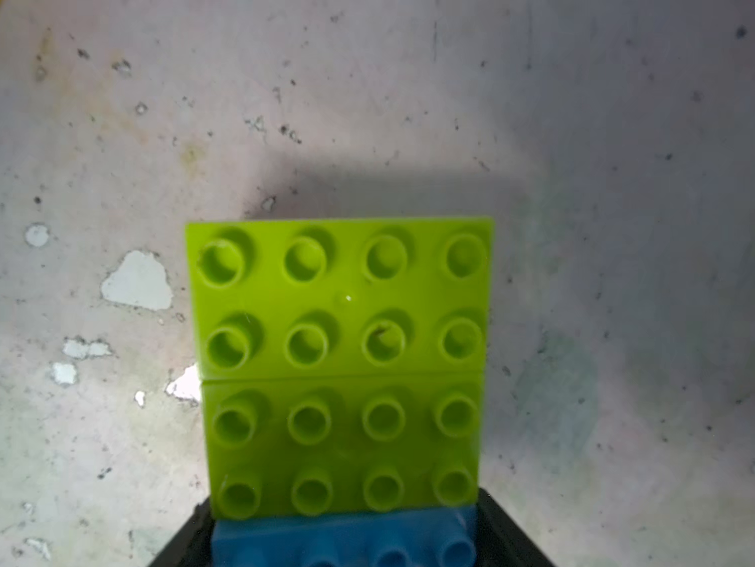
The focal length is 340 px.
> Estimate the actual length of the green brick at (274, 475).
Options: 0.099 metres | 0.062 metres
0.062 metres
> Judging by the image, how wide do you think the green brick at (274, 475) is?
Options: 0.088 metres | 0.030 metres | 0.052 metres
0.030 metres
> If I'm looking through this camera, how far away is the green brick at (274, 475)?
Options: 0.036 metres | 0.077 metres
0.077 metres
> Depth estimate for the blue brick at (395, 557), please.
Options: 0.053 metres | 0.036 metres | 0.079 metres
0.079 metres
